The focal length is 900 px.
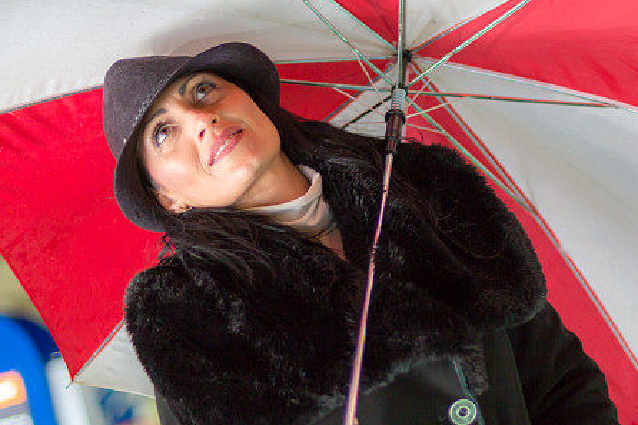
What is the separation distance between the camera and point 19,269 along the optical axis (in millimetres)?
2069

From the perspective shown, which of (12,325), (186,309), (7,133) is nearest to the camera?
(186,309)

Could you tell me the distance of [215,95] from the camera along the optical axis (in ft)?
6.26

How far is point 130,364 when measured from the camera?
7.12ft

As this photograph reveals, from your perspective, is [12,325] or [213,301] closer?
[213,301]

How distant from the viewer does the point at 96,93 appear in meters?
2.03

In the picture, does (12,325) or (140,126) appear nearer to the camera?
(140,126)

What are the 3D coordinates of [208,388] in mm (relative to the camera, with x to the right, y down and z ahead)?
(-194, 311, 1628)

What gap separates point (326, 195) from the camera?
6.36 feet

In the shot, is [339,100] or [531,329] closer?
[531,329]

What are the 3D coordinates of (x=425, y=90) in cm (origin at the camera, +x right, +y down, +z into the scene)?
(25, -29, 211)

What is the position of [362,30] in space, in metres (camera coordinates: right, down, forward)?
(0.10, -0.40, 1.98)

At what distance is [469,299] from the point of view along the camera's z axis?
1.71 metres

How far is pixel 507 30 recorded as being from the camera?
1979 mm

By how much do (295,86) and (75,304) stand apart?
73 centimetres

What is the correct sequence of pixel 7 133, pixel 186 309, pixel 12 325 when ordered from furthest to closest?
pixel 12 325
pixel 7 133
pixel 186 309

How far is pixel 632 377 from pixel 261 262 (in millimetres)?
1075

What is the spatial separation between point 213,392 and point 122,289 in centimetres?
61

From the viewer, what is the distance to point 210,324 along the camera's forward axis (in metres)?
1.69

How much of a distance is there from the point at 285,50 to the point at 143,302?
2.36ft

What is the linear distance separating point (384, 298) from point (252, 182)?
0.37 m

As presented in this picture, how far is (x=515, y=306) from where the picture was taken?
68.1 inches

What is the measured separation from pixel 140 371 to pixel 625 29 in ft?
4.49
